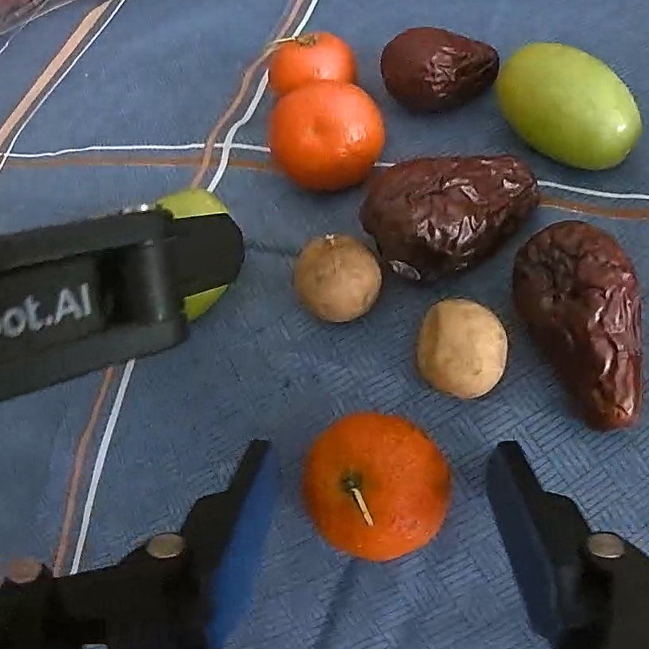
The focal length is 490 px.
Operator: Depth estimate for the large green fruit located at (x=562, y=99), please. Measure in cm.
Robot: 13 cm.
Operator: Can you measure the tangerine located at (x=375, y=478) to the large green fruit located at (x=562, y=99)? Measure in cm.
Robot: 12 cm.
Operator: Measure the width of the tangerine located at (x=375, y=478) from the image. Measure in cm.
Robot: 4 cm.
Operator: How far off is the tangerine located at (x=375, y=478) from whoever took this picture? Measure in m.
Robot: 0.10 m.
